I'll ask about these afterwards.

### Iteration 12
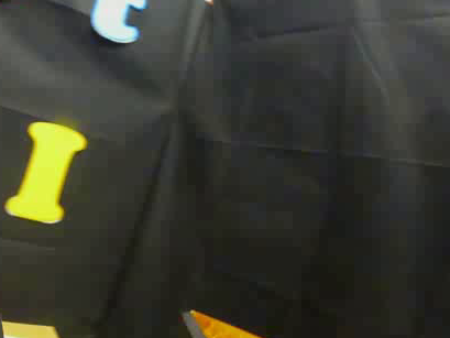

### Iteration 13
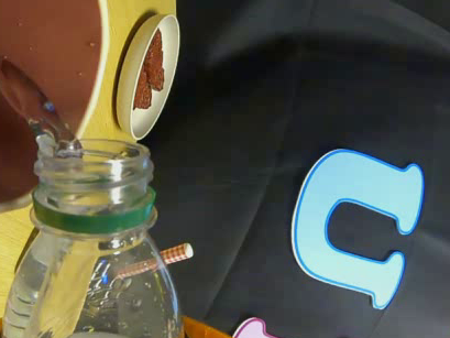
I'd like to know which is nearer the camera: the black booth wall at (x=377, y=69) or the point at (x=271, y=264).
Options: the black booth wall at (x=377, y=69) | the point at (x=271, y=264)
the point at (x=271, y=264)
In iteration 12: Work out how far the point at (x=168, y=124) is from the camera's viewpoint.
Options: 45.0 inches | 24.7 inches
45.0 inches
